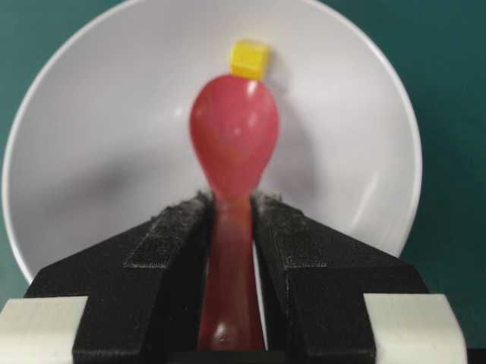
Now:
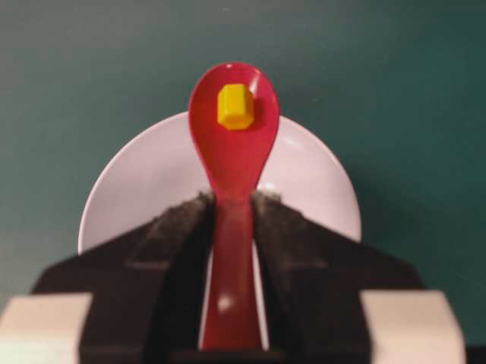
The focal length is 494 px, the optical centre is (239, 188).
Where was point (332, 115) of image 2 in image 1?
[353, 10]
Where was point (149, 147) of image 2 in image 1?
[105, 45]
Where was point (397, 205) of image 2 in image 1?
[444, 126]
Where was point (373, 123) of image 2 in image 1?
[409, 19]
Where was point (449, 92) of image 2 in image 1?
out of view
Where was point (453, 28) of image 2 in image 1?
out of view
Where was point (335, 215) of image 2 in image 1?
[374, 137]
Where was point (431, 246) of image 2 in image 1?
out of view
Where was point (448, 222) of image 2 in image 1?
out of view
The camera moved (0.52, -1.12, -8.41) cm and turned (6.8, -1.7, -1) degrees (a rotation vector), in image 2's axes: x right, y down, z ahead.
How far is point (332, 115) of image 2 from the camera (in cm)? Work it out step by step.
Same point in image 1: (353, 10)
Lens distortion: small
With the camera's turn undone = (353, 10) rotated by (-6.8, 1.7, 1) degrees = (367, 75)
Disparity in y = 75 − 115 = -40 px
Pixels from centre = 75 − 188 = -113 px
Depth = (focal length × move down − pixels from centre × move ahead) / disparity = (494 × (-1.12) − (-113) × (-8.41)) / (-40) = (-553.28 − 950.33) / (-40) = -1503.61 / (-40) = 37.6 cm
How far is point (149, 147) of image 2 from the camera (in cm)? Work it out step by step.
Same point in image 1: (105, 45)
Lens distortion: small
With the camera's turn undone = (105, 45) rotated by (-6.8, 1.7, 1) degrees = (126, 105)
Disparity in y = 105 − 147 = -42 px
Pixels from centre = 105 − 188 = -83 px
Depth = (focal length × move down − pixels from centre × move ahead) / disparity = (494 × (-1.12) − (-83) × (-8.41)) / (-42) = (-553.28 − 698.03) / (-42) = -1251.31 / (-42) = 29.8 cm
